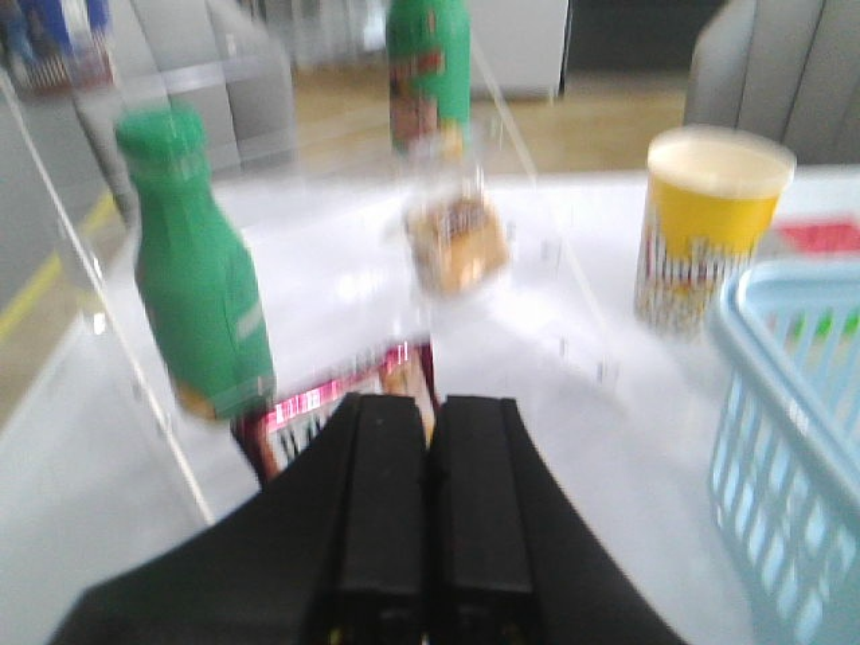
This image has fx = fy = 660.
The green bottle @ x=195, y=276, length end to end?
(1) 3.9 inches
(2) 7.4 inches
(2)
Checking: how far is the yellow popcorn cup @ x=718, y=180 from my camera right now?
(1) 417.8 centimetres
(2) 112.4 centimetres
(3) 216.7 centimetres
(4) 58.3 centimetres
(4)
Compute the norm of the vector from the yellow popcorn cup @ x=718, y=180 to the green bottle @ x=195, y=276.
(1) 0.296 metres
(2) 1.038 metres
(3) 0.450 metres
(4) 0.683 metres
(3)
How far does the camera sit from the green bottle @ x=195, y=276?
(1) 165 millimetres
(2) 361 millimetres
(2)
